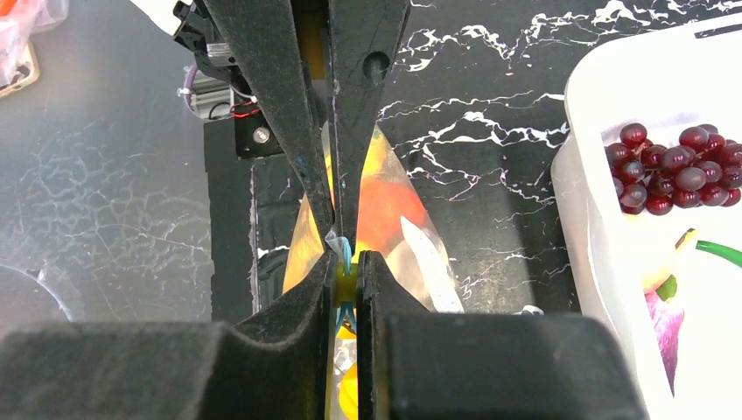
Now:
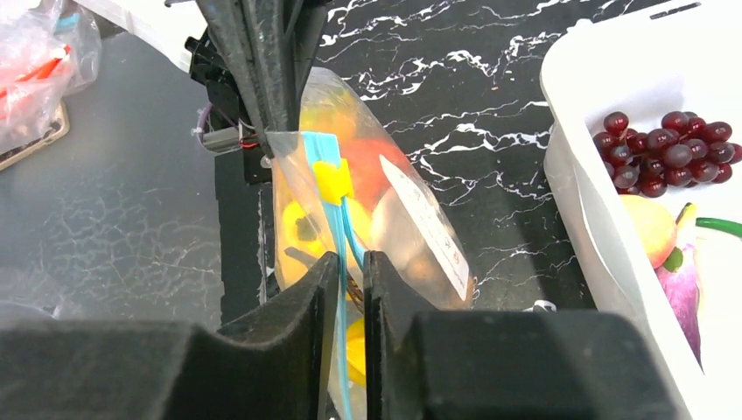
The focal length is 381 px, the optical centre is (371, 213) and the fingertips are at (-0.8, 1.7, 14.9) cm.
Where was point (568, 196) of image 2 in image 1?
[571, 202]
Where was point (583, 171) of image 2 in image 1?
[589, 191]
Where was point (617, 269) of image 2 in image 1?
[608, 290]
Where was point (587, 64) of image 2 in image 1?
[616, 80]
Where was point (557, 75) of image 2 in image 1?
[583, 94]
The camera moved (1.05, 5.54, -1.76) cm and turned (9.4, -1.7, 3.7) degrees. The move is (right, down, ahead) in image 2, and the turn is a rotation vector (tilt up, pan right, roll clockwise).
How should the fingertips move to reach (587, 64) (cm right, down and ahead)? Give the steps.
Match in image 1: (616, 80)
Lens distortion: small
Without the rotation = (616, 80) rotated by (-9.4, 1.7, -3.7) degrees = (614, 130)
Disparity in y = 130 - 64 = 66 px
Pixels from centre = 130 - 213 = -83 px
Depth = (focal length · move down - pixels from centre · move ahead) / disparity = (381 · 5.54 - (-83) · (-1.76)) / 66 = (2110.74 - 146.08) / 66 = 1964.66 / 66 = 29.8 cm
Right of the camera ≈ 17.2 cm
Down from the camera ≈ -11.8 cm
Offset = (right, down, depth) - fingertips = (17.2, -11.8, 29.8) - (-0.8, 1.7, 14.9) = (18.0, -13.5, 14.9) cm
Is that point where the fingertips would close? no
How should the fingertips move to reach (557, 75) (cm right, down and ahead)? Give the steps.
Match in image 1: (583, 94)
Lens distortion: small
Without the rotation = (583, 94) rotated by (-9.4, 1.7, -3.7) degrees = (583, 145)
Disparity in y = 145 - 75 = 70 px
Pixels from centre = 145 - 213 = -68 px
Depth = (focal length · move down - pixels from centre · move ahead) / disparity = (381 · 5.54 - (-68) · (-1.76)) / 70 = (2110.74 - 119.68) / 70 = 1991.06 / 70 = 28.4 cm
Right of the camera ≈ 14.1 cm
Down from the camera ≈ -10.4 cm
Offset = (right, down, depth) - fingertips = (14.1, -10.4, 28.4) - (-0.8, 1.7, 14.9) = (14.9, -12.1, 13.5) cm
Is that point where the fingertips would close? no
